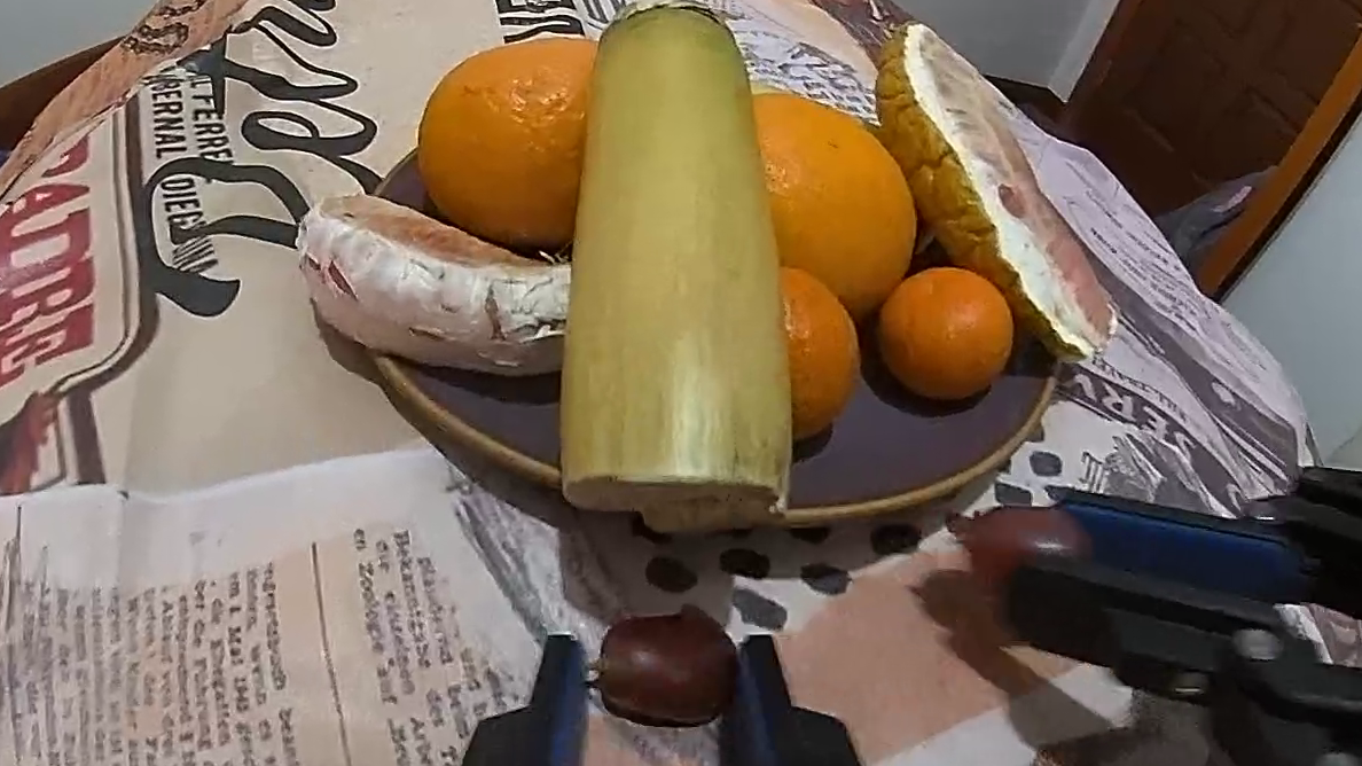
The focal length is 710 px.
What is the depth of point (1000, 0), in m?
1.467
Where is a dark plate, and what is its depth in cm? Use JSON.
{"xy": [894, 452], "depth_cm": 14.6}
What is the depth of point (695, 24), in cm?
12.3
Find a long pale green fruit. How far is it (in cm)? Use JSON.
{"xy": [672, 364], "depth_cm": 9.5}
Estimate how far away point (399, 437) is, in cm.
13.9
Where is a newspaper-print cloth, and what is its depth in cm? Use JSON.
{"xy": [111, 565], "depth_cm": 10.7}
